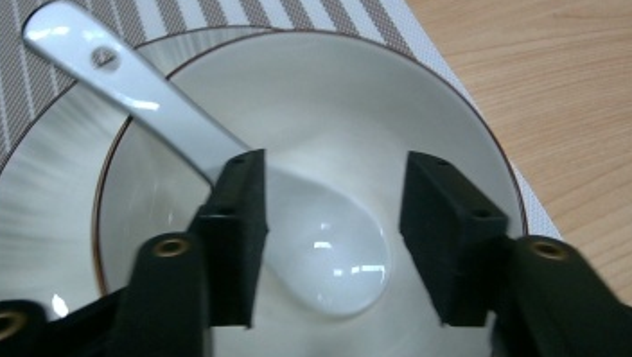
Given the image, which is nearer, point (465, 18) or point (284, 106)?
point (284, 106)

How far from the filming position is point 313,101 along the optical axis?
14.9 centimetres

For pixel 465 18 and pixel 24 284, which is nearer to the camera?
pixel 24 284

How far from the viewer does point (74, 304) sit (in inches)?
5.82

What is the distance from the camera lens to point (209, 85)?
0.131 meters

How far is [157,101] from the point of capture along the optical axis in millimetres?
110

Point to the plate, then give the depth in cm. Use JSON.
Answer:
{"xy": [35, 198], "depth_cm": 15.1}

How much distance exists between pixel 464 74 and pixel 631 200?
10.3 centimetres

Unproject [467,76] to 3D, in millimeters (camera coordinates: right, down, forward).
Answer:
(85, -57, 220)

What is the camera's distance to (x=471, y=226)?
0.075 m

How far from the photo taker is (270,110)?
0.480ft

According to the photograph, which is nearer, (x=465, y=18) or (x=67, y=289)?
(x=67, y=289)

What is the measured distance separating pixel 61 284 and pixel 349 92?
0.134 metres

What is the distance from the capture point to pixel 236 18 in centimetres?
22.2

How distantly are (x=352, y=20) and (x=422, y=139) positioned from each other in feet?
0.367

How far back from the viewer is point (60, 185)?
0.521 feet

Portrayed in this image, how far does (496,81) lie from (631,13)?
11.3cm

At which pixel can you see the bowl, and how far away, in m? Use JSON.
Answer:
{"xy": [422, 117], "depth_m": 0.147}

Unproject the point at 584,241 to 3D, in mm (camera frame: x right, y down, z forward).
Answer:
(126, 29, 188)
